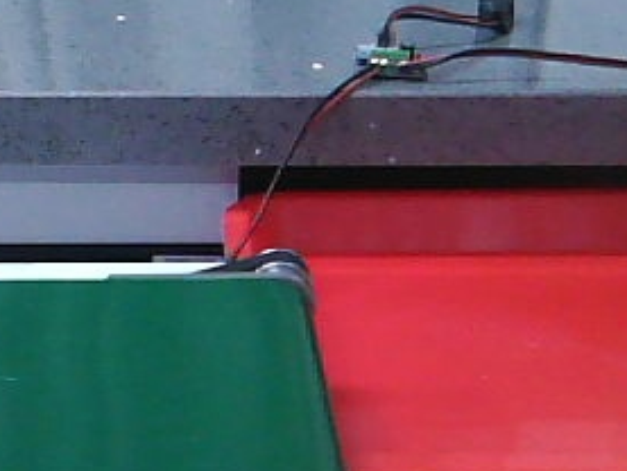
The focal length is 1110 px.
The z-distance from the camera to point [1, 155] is 56 centimetres.
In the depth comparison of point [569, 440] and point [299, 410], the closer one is point [299, 410].
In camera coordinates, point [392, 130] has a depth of 57 centimetres.
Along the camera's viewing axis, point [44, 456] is 32 centimetres out.
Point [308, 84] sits 58 centimetres from the camera.
